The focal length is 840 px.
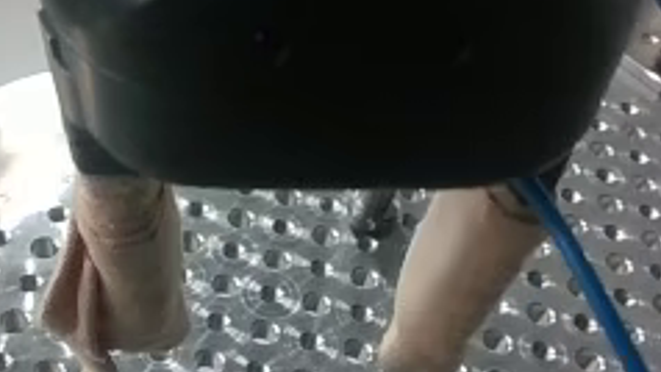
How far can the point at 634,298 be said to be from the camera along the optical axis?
0.944 feet

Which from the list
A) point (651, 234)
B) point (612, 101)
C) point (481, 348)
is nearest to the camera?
point (481, 348)

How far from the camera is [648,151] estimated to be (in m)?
0.341

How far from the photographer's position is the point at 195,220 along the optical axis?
27.3 centimetres

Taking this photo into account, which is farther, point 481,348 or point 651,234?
point 651,234

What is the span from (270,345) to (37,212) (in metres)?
0.087

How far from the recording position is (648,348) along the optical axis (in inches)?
10.75

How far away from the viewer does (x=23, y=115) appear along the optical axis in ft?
0.949

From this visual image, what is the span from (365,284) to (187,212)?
63mm

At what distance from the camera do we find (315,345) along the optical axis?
0.252 meters

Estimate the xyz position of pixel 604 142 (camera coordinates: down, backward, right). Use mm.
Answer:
(-16, -340, 104)

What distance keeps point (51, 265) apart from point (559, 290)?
163 mm

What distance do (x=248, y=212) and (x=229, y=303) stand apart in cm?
3.9

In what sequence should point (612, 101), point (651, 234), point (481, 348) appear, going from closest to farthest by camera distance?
point (481, 348)
point (651, 234)
point (612, 101)

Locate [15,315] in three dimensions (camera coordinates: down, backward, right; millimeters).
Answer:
(37, -235, -91)

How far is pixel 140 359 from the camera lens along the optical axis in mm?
234

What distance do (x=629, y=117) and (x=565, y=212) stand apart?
2.59 inches

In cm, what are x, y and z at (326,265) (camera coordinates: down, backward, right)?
(2.5, -27.1, -0.1)

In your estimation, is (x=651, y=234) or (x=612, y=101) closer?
(x=651, y=234)

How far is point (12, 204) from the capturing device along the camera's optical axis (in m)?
0.262

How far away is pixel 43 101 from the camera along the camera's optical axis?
0.970 ft
